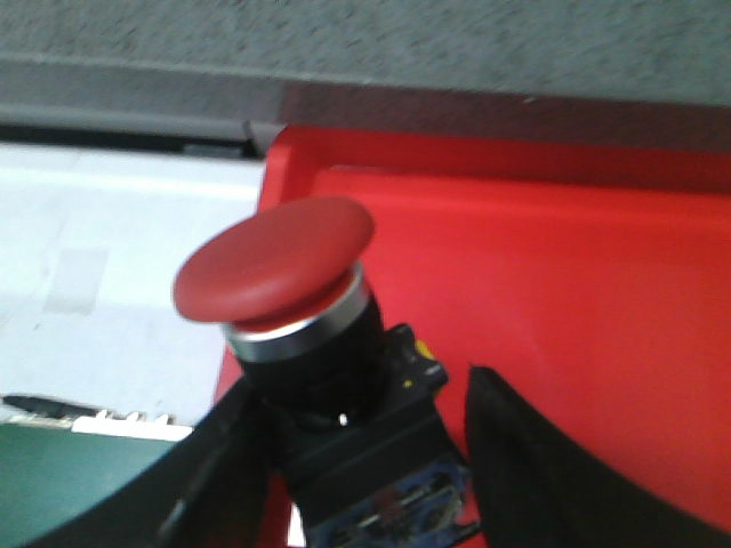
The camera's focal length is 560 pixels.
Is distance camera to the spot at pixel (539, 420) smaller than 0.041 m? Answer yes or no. No.
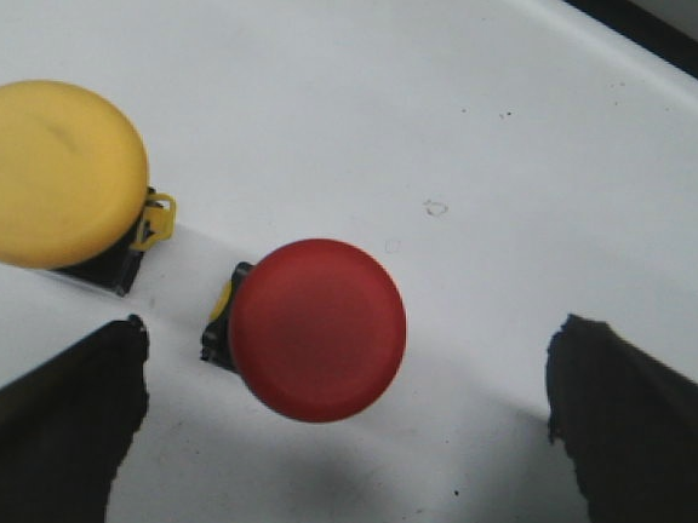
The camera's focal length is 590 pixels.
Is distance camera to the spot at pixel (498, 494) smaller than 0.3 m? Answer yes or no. Yes.
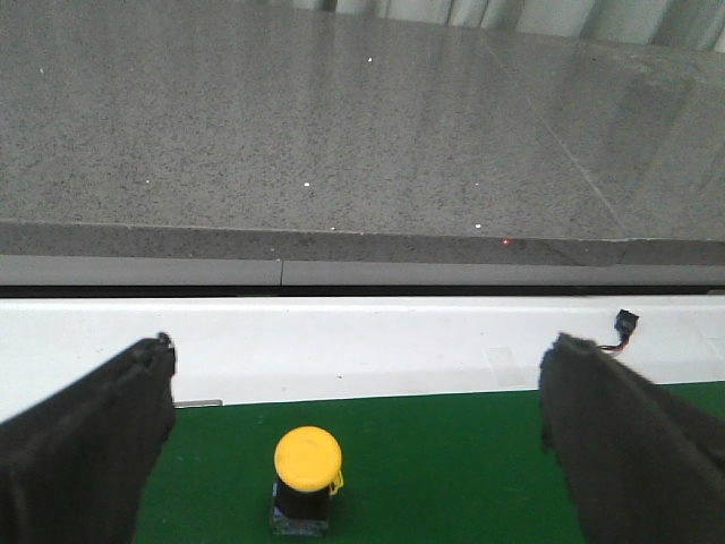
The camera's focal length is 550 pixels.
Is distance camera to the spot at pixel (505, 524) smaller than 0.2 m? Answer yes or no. No.
